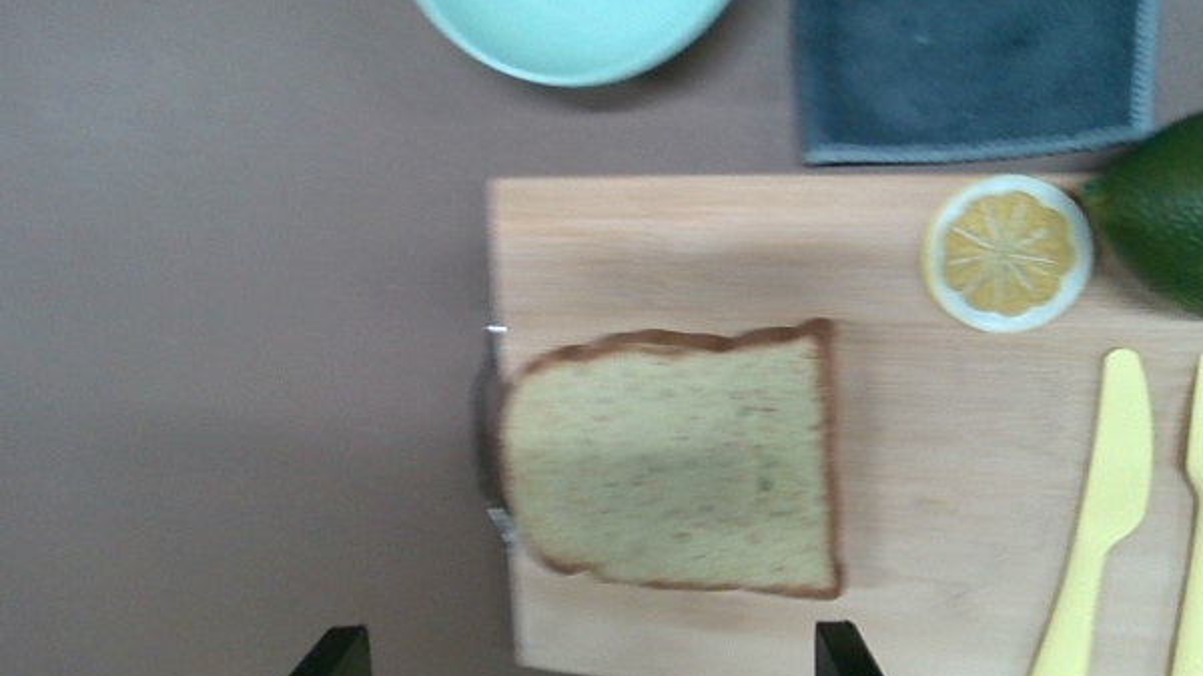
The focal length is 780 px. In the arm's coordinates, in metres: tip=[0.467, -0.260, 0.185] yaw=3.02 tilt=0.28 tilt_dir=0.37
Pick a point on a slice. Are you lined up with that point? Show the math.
Slice: at (666, 456)
Spot straight below the gripper: (712, 407)
Offset right in the picture ~ -0.018 m
Offset up in the picture ~ -0.023 m
Picture right, in the arm's axes = (cos(yaw), sin(yaw)) = (cos(3.02), sin(3.02)) = (-0.993, 0.121)
Picture up, in the arm's axes = (-sin(yaw), cos(yaw)) = (-0.121, -0.993)
Move = offset right * picture right + offset up * picture up = -0.018 * (-0.993, 0.121) + (-0.023) * (-0.121, -0.993) = (0.021, 0.021) m
Goal = tip + move = (0.467, -0.260) + (0.021, 0.021) = (0.488, -0.239) m
Length of the move = sqrt(0.021**2 + 0.021**2) = 0.030 m
Lined up (within 0.02 m)? 0.030 >= 0.02, so no
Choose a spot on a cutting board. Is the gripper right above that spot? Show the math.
Cutting board: at (965, 426)
Spot straight below the gripper: (712, 407)
Offset right in the picture ~ 0.099 m
Offset up in the picture ~ -0.006 m
Picture right, in the arm's axes = (cos(yaw), sin(yaw)) = (cos(3.02), sin(3.02)) = (-0.993, 0.121)
Picture up, in the arm's axes = (-sin(yaw), cos(yaw)) = (-0.121, -0.993)
Move = offset right * picture right + offset up * picture up = 0.099 * (-0.993, 0.121) + (-0.006) * (-0.121, -0.993) = (-0.098, 0.018) m
Goal = tip + move = (0.467, -0.260) + (-0.098, 0.018) = (0.369, -0.242) m
Length of the move = sqrt((-0.098)**2 + 0.018**2) = 0.100 m
Lined up (within 0.02 m)? 0.100 >= 0.02, so no
